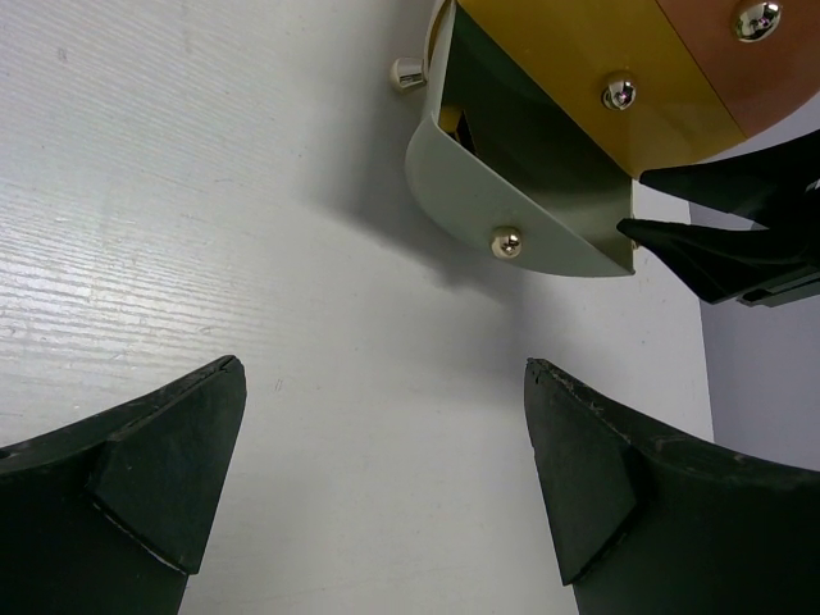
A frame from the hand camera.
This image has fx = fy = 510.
Suppose you drive the end effector forward by 4 in. Would you still come up short of the smooth yellow drawer near column 570, row 44?
Yep.
How far in front of the tool tip does the drawer knob near column 756, row 22 sit along the approach axis, ignoring sideways offset? (Unit: inches) Digits only.
7.7
How far left or right of the fingertips is the smooth yellow drawer near column 570, row 44? (Unit: inches)
4.1 to the right
